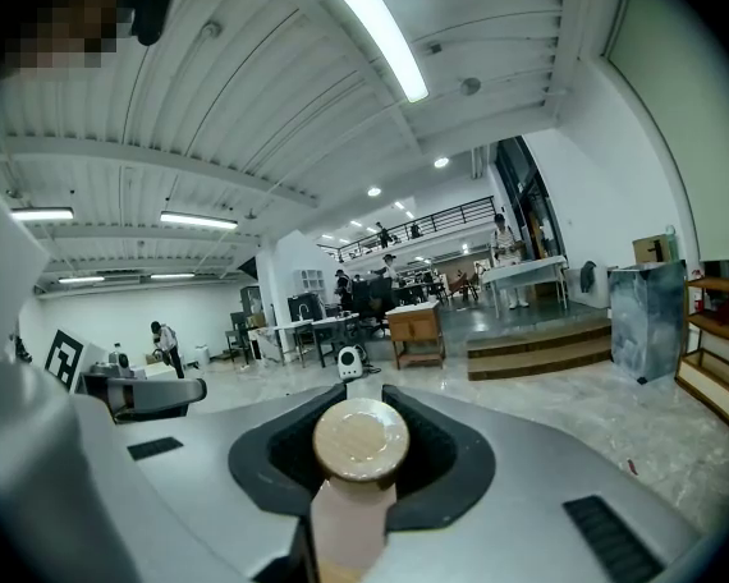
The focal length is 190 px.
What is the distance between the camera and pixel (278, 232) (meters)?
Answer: 3.80 m
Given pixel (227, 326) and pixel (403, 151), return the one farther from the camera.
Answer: pixel (227, 326)
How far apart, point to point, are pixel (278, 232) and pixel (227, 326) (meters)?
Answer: 3.94 m
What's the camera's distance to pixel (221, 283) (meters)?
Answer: 5.49 m
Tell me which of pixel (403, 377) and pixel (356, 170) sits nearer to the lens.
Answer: pixel (403, 377)
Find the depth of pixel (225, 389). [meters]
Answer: 2.59 m
